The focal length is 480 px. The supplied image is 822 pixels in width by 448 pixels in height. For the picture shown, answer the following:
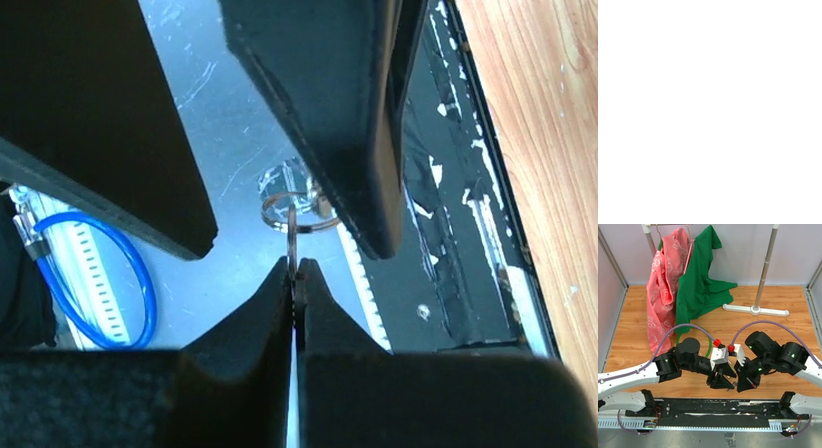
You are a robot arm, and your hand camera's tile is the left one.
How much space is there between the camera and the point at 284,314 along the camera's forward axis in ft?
0.327

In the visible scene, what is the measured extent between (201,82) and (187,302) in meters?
0.229

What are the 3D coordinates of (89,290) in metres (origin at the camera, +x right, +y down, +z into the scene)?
(-0.268, 0.086, 0.626)

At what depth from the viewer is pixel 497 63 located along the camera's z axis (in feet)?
0.952

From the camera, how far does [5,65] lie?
0.071 m

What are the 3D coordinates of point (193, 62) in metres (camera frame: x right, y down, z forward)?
(-0.093, -0.143, 0.422)

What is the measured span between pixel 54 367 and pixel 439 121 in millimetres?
317

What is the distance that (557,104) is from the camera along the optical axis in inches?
10.92

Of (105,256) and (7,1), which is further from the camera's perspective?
(105,256)

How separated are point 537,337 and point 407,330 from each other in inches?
3.63

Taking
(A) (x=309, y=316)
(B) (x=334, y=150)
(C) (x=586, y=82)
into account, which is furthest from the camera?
(C) (x=586, y=82)

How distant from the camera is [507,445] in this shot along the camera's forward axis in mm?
30

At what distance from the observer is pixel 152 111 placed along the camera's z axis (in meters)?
0.103

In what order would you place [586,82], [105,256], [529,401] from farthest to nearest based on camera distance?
1. [105,256]
2. [586,82]
3. [529,401]

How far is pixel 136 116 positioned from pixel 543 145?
265 millimetres

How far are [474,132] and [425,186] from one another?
0.051m

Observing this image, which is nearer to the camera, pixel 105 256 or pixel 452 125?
pixel 452 125

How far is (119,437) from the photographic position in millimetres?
31

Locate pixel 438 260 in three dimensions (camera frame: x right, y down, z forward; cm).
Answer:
(10.1, 2.6, 34.4)

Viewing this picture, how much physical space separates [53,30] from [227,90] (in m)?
0.340

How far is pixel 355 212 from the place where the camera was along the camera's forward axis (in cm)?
8.4

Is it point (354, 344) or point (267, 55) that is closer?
point (267, 55)

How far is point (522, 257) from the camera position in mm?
314
